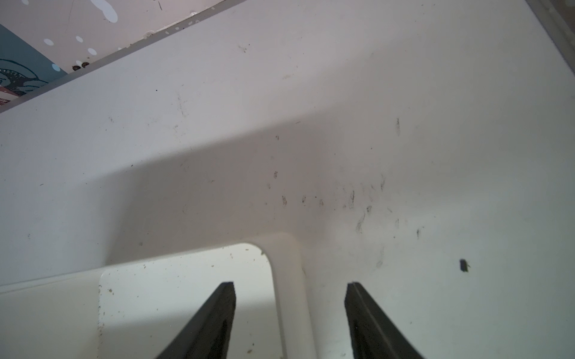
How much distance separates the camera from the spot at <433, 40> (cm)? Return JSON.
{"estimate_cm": 18.7}
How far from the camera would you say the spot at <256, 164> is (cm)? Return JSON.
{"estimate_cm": 19.5}
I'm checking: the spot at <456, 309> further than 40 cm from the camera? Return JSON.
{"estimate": false}
